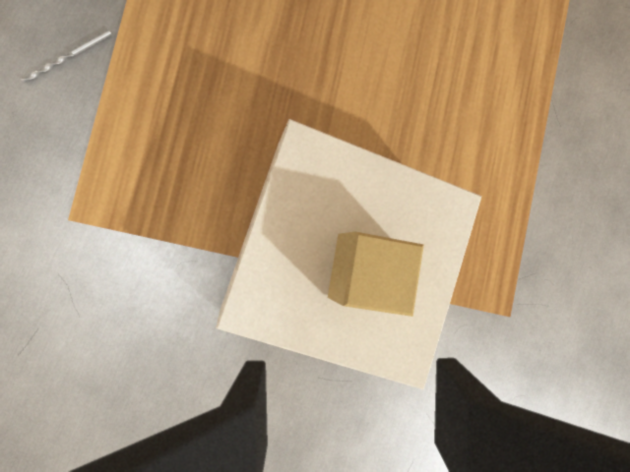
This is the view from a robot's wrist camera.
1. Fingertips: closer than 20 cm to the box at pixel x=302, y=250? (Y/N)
Y
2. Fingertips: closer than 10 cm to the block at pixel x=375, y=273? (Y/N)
Y
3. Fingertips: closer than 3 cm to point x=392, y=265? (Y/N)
N
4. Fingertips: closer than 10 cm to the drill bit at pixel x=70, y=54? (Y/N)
N
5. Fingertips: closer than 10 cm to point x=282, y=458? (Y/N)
N
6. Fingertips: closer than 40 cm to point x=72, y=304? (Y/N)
Y
